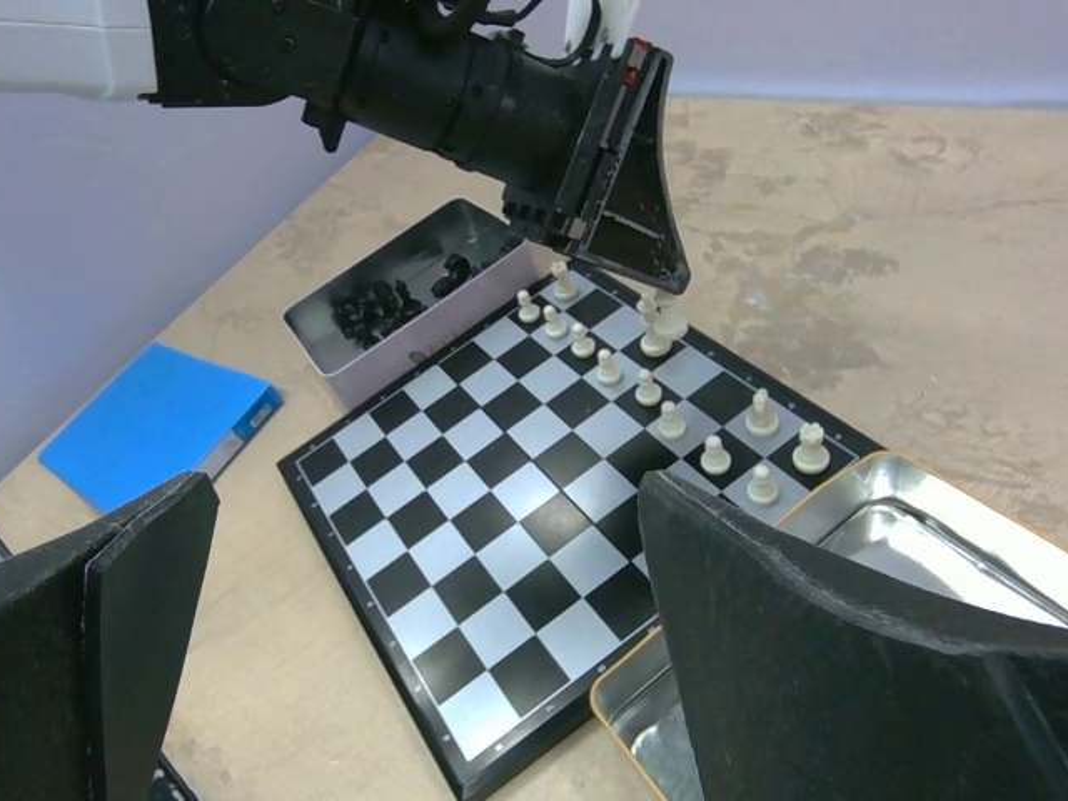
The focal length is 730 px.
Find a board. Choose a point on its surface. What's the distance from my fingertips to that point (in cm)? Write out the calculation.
Where the fingertips would meet: pixel (424, 486), depth ≈ 15.0 cm
Board: pixel (464, 484), depth ≈ 46.3 cm
Ahead = object depth − fingertip depth = 46.3 − 15.0 = 31.3 cm
Right of the fingertips ≈ 2.2 cm
Down from the fingertips ≈ 3.1 cm
Total distance = √(ahead² + right² + down²) = √(31.3² + 2.2² + 3.1²) = 31.5 cm
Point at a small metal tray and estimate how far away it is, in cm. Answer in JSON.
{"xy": [888, 516], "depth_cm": 36.2}
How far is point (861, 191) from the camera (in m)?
0.53
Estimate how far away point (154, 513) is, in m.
0.12
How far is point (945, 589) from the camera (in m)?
0.34
